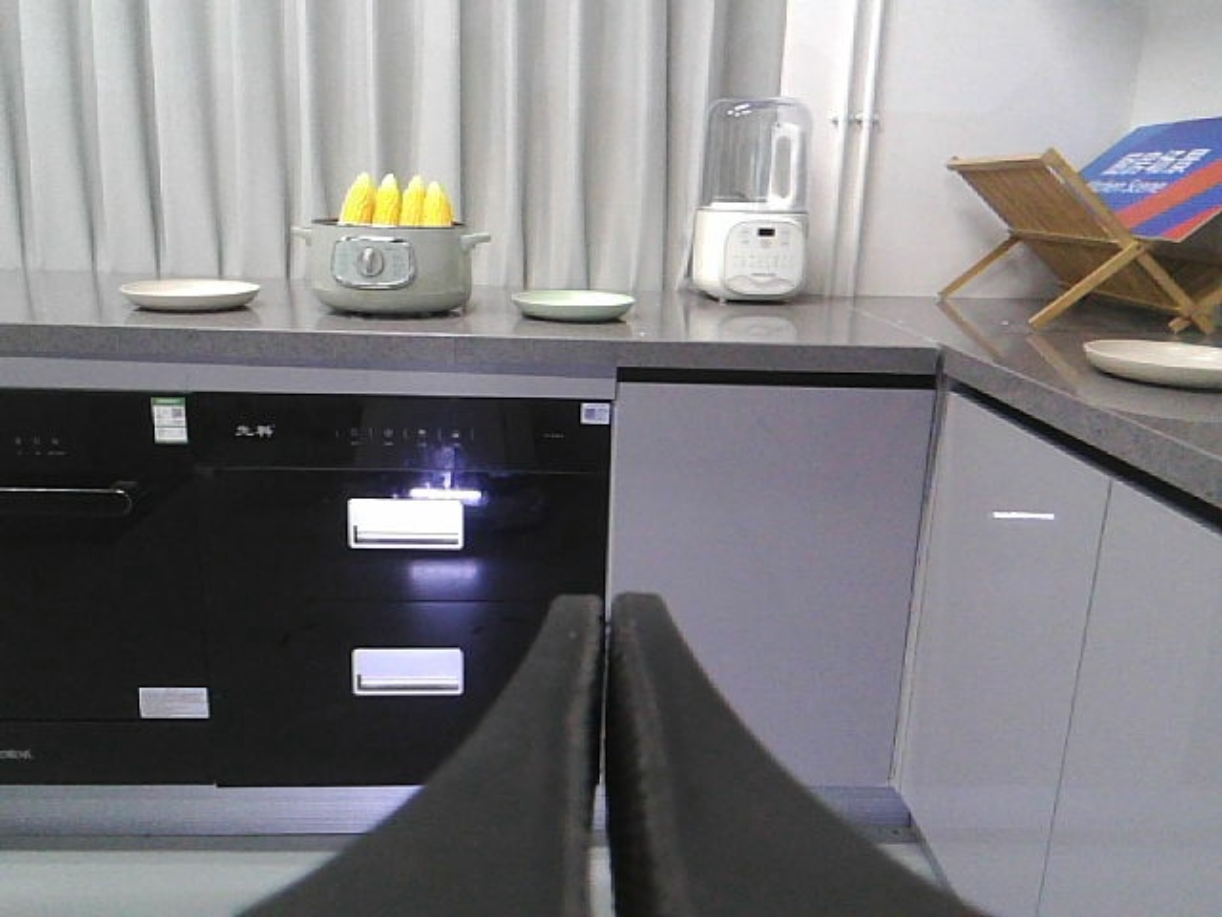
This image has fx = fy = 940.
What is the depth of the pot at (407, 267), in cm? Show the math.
Real size ≈ 23.0 cm
Endpoints: (312, 263), (468, 271)
Apparent size = √((468 - 312)² + (271 - 263)²) = 156 px
Distance from the camera = focal length · real size / apparent size = 940 · 23.0 / 156 = 138.6 cm
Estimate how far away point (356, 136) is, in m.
1.831
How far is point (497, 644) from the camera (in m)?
1.433
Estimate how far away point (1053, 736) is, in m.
1.035
